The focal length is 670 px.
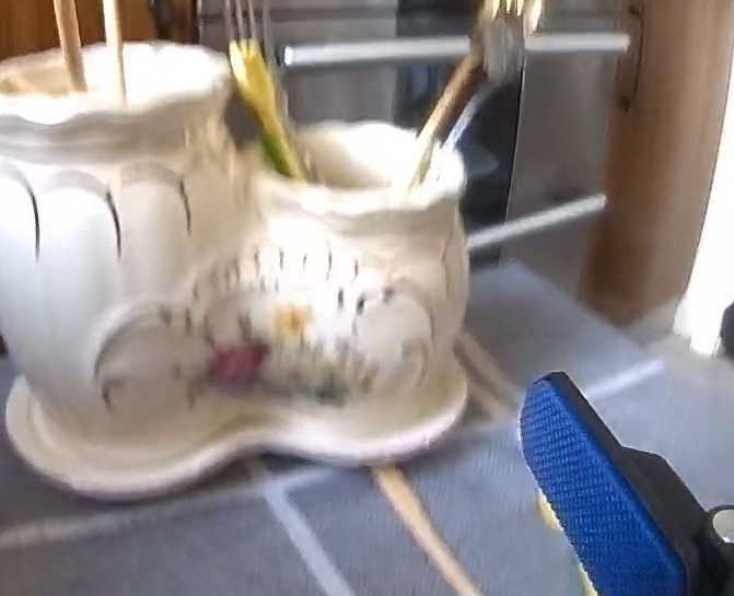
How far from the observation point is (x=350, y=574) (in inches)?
8.71

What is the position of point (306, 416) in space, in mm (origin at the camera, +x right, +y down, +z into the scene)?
(-21, 43, 244)

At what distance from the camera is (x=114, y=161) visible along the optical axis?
0.561 ft

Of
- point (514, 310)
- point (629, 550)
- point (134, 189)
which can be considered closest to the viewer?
point (629, 550)

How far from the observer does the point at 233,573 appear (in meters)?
0.216

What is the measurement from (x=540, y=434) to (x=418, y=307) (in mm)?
109

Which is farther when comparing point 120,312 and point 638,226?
point 638,226

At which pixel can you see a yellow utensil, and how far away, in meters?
(260, 103), 0.233 meters

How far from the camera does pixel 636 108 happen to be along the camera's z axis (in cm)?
90.0

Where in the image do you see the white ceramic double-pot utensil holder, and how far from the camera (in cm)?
[222,289], 20.1 cm

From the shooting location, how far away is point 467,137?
0.711 m

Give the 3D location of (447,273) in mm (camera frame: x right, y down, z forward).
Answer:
(28, -8, 229)

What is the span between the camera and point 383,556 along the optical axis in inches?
9.04

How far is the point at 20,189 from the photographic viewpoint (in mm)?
170

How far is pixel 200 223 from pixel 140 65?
0.075 metres

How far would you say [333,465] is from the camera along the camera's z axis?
0.269 metres

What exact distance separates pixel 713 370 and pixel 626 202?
0.487 metres

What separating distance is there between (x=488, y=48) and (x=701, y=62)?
0.956 meters

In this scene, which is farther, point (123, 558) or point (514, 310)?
point (514, 310)
